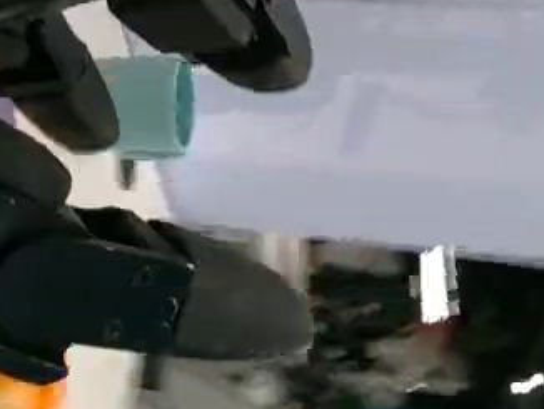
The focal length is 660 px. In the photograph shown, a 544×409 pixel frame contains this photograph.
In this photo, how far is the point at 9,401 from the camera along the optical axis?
36.9 centimetres

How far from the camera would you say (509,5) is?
544 mm

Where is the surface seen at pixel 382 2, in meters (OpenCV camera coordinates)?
(0.093, -0.172, 0.557)

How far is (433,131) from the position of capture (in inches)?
25.72

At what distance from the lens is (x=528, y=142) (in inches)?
25.46

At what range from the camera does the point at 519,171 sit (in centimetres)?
67.4

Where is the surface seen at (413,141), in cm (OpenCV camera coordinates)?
(13.6, -6.4, 66.7)

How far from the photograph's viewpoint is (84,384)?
565mm

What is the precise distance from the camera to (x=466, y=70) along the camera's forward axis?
0.599 meters

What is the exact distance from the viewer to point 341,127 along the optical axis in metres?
0.669

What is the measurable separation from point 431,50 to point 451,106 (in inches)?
2.58

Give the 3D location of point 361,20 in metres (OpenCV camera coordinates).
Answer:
(0.077, -0.161, 0.573)

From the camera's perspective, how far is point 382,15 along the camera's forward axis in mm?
566
